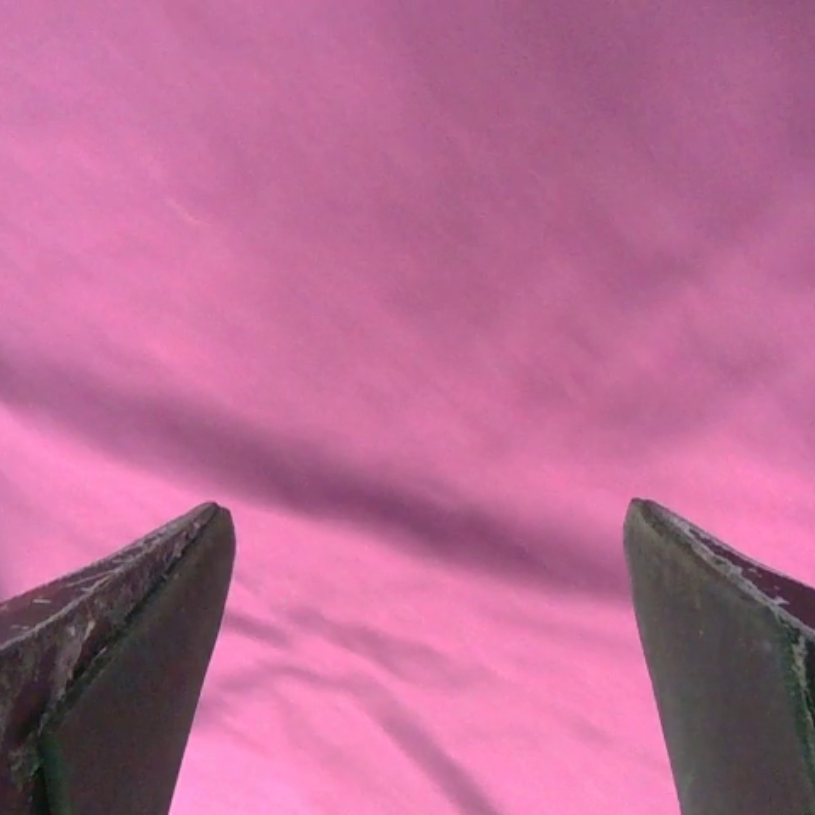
Work out how far left or right the purple cloth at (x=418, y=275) is from the claw. (in mm) Roughly is fine. Write numbers in words.

left: four millimetres

After going 40 millimetres forward, am I still short of the purple cloth? Write 1 for yes and 0 for no.

1

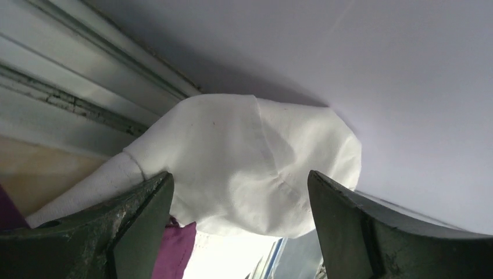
Work out how far left or right the purple cloth at (x=178, y=236) is from the claw. (in mm) Roughly is fine. Write numbers in words.

left: thirty-seven millimetres

After going 20 millimetres forward, am I still short of the white cloth at (x=238, y=145)? Write 1 for yes and 0 for no.

0

